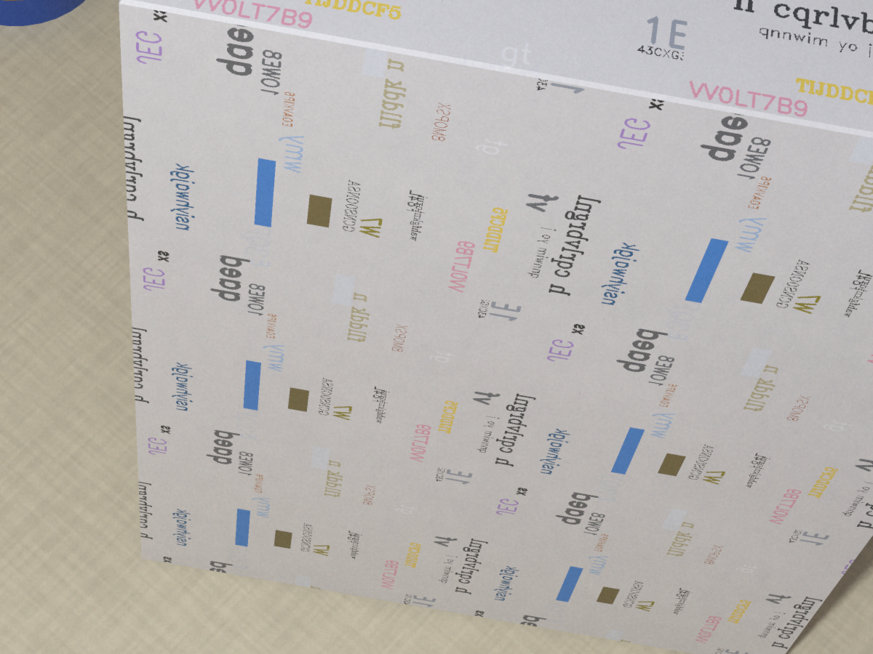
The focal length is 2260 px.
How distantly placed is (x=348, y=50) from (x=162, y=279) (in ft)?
0.365

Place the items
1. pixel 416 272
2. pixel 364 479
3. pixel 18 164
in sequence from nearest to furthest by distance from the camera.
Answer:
pixel 416 272 < pixel 364 479 < pixel 18 164

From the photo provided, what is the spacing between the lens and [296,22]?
424mm

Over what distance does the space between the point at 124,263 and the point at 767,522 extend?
0.791ft

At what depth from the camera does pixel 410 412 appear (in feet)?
1.843

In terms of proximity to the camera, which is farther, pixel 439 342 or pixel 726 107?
pixel 439 342

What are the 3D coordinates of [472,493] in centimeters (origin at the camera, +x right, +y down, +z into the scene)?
(1.0, 4.4, 60.0)

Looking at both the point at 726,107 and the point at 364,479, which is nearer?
the point at 726,107

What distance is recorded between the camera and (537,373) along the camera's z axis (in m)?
0.533

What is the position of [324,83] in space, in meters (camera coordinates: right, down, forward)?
(-0.022, -0.047, 0.437)

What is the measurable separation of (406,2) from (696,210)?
7.6 centimetres

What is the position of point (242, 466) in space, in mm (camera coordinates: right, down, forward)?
(-52, 37, 606)

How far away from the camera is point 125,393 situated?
2.310ft

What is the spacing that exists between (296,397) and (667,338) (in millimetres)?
104

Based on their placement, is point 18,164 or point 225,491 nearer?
point 225,491

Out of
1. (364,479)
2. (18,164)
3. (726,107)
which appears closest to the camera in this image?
(726,107)

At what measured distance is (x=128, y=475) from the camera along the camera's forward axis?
0.692 m

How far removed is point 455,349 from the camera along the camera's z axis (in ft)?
1.732

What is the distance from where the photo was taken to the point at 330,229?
48.7 centimetres

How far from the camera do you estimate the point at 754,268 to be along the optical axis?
475mm

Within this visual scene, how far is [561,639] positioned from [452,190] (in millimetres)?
251

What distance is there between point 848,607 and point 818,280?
245mm

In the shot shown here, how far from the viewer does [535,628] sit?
0.682 m
